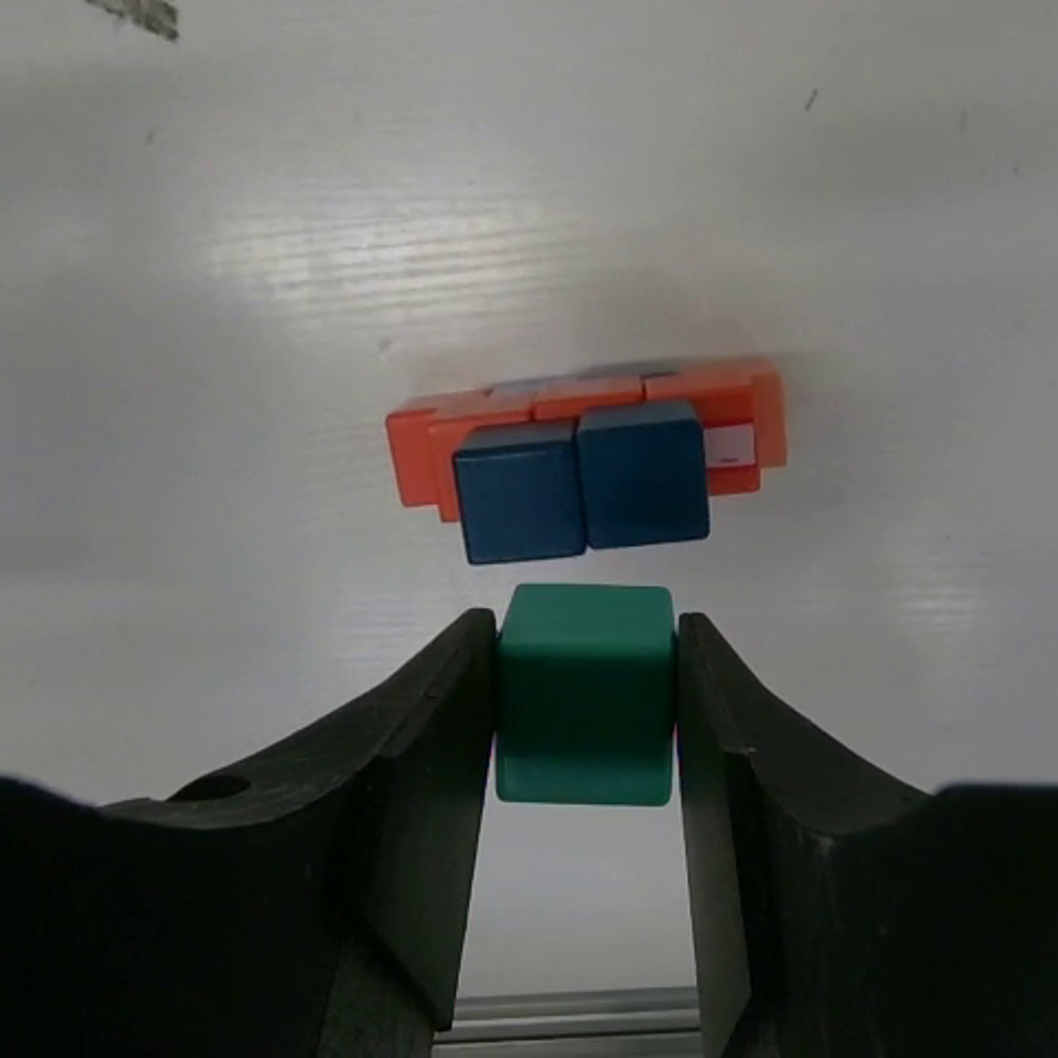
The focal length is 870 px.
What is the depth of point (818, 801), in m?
0.071
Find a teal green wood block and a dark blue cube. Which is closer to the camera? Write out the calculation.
Teal green wood block: at (583, 649), depth ≈ 13.7 cm
Dark blue cube: at (640, 450), depth ≈ 20.4 cm
Depths: 13.7 < 20.4
Answer: teal green wood block
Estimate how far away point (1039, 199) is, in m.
0.268
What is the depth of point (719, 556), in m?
0.306
